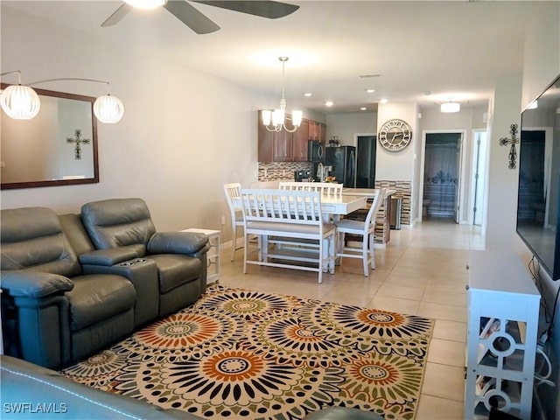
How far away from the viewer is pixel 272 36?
3.60 meters

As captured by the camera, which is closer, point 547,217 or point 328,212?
point 547,217

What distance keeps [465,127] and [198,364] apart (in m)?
7.71

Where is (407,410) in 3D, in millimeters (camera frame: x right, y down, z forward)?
(665, 1049, 2086)

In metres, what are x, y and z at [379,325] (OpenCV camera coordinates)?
(0.79, 0.91, 3.17)

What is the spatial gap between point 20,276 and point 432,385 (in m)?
2.46

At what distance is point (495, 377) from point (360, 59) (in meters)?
3.50

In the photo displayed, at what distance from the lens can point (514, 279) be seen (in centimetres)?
205

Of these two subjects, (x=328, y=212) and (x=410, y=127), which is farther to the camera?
(x=410, y=127)

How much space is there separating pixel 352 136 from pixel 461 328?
22.5ft

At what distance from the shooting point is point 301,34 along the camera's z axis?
3539 millimetres

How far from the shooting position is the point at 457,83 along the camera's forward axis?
5730 millimetres

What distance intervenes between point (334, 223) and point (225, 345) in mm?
2319

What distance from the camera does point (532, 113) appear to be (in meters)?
2.45

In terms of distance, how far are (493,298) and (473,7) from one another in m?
2.21

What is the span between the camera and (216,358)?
2625mm

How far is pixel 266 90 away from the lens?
649cm

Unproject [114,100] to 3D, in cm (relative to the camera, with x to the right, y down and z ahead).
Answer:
(-139, -92, 334)

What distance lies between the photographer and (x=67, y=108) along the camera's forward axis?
3494 millimetres

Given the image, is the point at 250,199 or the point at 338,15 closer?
the point at 338,15

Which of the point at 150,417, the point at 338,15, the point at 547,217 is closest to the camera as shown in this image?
the point at 150,417

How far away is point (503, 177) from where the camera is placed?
4875 millimetres

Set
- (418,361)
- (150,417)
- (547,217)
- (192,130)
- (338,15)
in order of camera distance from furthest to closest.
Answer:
(192,130) → (338,15) → (418,361) → (547,217) → (150,417)
